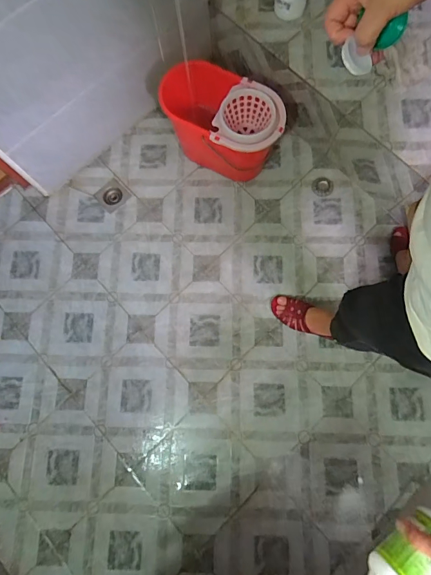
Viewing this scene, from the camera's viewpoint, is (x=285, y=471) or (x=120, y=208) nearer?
(x=285, y=471)

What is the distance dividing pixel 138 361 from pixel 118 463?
0.294 meters

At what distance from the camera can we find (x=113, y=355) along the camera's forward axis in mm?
1165

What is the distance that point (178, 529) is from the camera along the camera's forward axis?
1071mm

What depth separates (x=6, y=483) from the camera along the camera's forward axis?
1.089 metres

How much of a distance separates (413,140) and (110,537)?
1386 millimetres

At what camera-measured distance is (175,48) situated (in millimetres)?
1138

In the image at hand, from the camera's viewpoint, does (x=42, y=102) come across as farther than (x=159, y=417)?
No

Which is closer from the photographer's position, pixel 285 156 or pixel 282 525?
pixel 282 525

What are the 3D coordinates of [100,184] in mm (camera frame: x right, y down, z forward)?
(-405, -364, 1254)

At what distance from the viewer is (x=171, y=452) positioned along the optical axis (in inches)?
43.58

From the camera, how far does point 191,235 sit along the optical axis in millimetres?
1229

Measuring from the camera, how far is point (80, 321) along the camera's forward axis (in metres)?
1.192

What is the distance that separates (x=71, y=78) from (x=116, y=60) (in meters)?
0.149

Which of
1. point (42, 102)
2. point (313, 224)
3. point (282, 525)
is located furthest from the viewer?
point (313, 224)

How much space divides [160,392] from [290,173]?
85.3 cm

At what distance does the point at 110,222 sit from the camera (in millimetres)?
1248

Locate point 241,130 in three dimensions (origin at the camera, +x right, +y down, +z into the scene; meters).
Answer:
(0.081, -0.494, 1.108)

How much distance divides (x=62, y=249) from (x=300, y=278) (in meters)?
0.805

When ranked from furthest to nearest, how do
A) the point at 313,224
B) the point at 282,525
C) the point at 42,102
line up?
1. the point at 313,224
2. the point at 282,525
3. the point at 42,102

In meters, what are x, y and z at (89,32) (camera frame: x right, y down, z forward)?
(-0.322, -0.650, 0.884)

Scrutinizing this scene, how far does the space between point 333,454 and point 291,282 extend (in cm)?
52.7

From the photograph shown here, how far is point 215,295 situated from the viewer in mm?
1191
